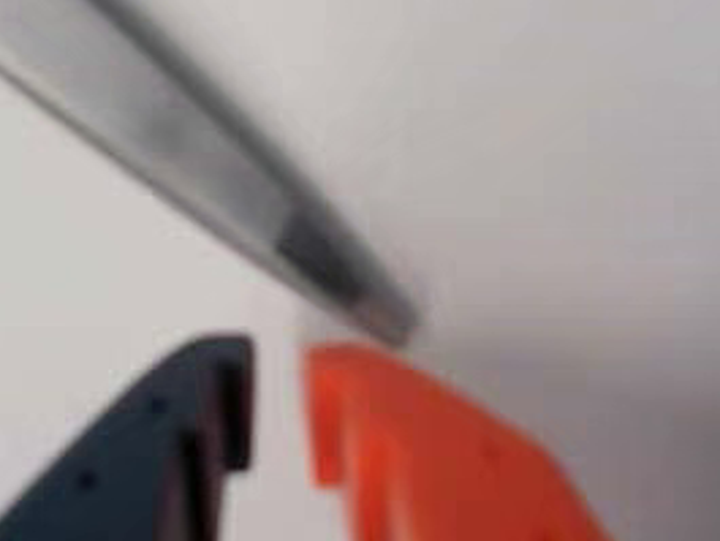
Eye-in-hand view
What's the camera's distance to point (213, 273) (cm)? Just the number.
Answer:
20.7
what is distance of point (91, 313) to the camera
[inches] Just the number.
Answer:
8.1
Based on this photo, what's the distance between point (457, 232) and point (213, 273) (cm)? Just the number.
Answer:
2.2
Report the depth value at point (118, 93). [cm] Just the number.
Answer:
20.2
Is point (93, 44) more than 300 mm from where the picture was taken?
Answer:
no
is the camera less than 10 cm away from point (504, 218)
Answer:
no
